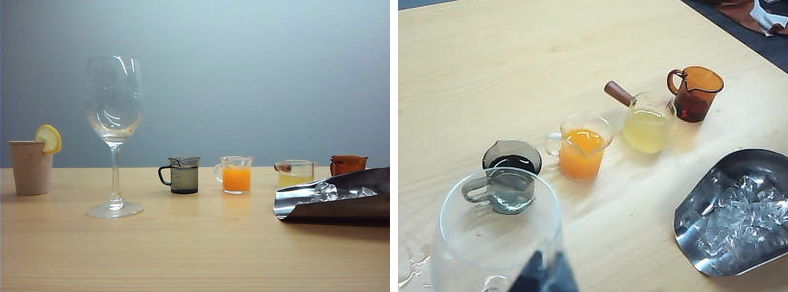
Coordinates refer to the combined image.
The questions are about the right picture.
Question: What distance separates the goblet seen at x=497, y=248 from the camera?
[A] 43.3 centimeters
[B] 93.8 centimeters
Answer: A

Question: Is the ice cubes seen at x=740, y=213's width under 15 centimeters?
[A] Yes
[B] No
Answer: A

Question: Range to the ice cubes seen at x=740, y=213?
[A] 47.2 centimeters
[B] 11.3 centimeters
[C] 23.1 centimeters
Answer: A

